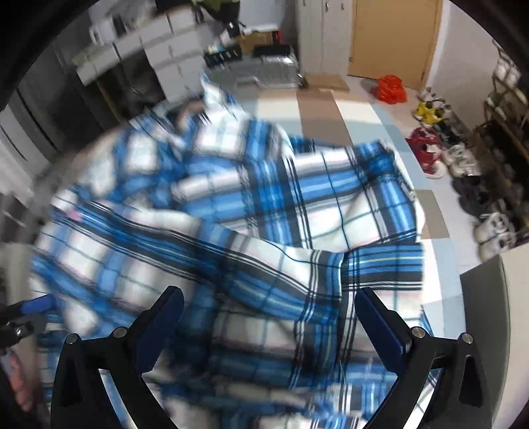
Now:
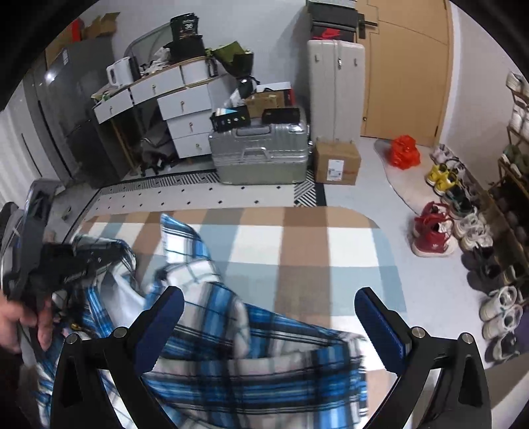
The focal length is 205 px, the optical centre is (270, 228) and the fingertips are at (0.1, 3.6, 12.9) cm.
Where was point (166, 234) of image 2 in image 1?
[206, 86]
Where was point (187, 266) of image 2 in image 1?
[227, 109]
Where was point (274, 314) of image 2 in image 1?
[309, 138]
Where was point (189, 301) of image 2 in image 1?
[230, 133]
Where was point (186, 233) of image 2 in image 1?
[220, 92]
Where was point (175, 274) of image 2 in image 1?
[214, 115]
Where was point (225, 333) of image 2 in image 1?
[267, 155]
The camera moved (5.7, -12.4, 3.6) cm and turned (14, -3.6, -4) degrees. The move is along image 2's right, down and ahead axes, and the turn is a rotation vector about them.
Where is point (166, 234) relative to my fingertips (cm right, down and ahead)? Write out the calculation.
Same point in image 1: (206, 86)
Lens distortion: too large to triangulate
Depth ≈ 20.0 cm
Right of the camera ≈ -11.2 cm
Down from the camera ≈ 0.6 cm
Offset = (right, down, depth) - fingertips = (-11.2, 0.6, 20.0) - (0.1, 3.6, 12.9) = (-11.3, -3.0, 7.1) cm
Between the fingers? no
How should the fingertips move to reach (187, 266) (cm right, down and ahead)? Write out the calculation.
Same point in image 1: (227, 109)
Lens distortion: too large to triangulate
Depth ≈ 19.7 cm
Right of the camera ≈ -8.6 cm
Down from the camera ≈ 4.0 cm
Offset = (right, down, depth) - fingertips = (-8.6, 4.0, 19.7) - (0.1, 3.6, 12.9) = (-8.7, 0.4, 6.8) cm
Between the fingers? no
